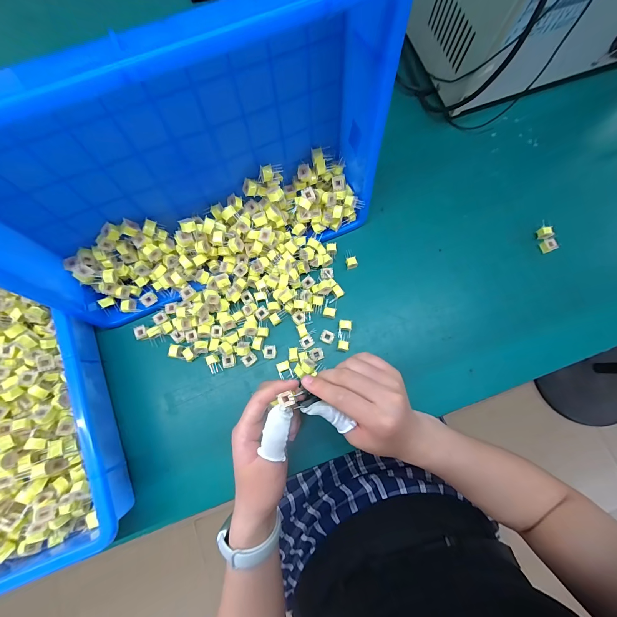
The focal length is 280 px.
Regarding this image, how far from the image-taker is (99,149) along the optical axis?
0.765 ft

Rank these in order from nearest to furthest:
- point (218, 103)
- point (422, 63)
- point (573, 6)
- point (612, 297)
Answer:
point (218, 103), point (573, 6), point (612, 297), point (422, 63)

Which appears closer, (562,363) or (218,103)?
(218,103)

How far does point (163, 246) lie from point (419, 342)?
33.5 cm

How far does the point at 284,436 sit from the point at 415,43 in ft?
1.98

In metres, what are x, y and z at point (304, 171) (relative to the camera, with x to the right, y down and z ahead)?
(-0.004, -0.163, 0.335)

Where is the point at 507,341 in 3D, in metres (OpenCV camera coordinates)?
(0.267, 0.044, 0.378)

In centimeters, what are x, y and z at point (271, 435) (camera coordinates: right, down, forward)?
(-3.5, 12.1, 26.7)

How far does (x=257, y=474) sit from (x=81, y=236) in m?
0.30

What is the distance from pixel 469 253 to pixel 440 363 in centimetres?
16.1

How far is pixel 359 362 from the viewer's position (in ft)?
0.93

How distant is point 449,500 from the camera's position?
0.38 meters

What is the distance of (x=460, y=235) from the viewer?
1.328 ft

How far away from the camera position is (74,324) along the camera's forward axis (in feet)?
1.03

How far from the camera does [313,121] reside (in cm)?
29.6

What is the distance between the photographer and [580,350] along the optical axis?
38.9cm

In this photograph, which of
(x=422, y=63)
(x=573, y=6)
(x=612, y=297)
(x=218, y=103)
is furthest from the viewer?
(x=422, y=63)

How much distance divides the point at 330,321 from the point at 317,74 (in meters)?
0.26

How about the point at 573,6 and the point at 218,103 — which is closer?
the point at 218,103

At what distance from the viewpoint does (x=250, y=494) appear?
26.8 cm

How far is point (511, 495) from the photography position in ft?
1.01

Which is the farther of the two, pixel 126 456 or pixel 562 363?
pixel 562 363

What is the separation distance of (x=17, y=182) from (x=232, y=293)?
0.20 m
